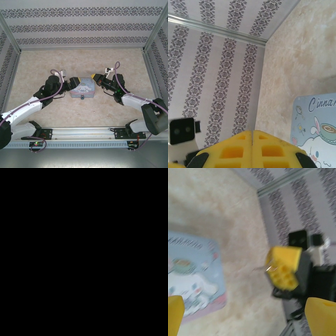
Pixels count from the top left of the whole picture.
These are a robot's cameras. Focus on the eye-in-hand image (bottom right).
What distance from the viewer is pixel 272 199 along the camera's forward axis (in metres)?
0.806

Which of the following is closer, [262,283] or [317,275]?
[317,275]

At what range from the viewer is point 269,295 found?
57.3cm

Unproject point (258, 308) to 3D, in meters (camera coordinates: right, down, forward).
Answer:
(0.023, 0.197, 0.477)

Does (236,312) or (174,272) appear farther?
(236,312)

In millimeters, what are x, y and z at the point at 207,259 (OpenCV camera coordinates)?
(-79, 13, 237)

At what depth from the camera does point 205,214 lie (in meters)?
0.370

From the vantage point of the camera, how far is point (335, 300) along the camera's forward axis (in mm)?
244

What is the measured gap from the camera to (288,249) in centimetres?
18.7

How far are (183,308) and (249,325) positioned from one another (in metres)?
0.370

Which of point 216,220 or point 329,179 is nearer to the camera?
point 216,220

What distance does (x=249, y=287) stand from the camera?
0.462 metres

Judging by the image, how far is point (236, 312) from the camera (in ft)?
1.232

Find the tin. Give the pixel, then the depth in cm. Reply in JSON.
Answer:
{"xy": [176, 273], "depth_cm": 18.3}

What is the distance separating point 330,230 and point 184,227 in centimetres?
62.2

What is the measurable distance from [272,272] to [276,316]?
0.459 m

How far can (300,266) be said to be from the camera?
183 mm

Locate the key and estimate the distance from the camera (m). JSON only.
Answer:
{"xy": [266, 269], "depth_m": 0.200}

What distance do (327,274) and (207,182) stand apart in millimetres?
403
